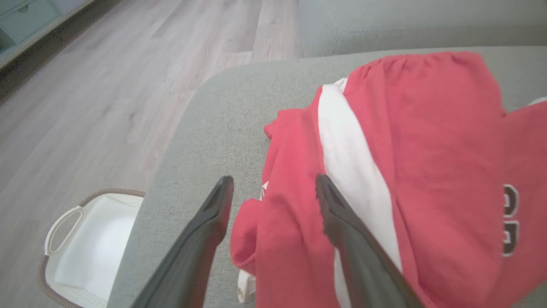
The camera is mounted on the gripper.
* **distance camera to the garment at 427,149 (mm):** 104
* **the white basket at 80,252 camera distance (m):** 0.461
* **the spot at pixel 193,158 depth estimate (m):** 0.249
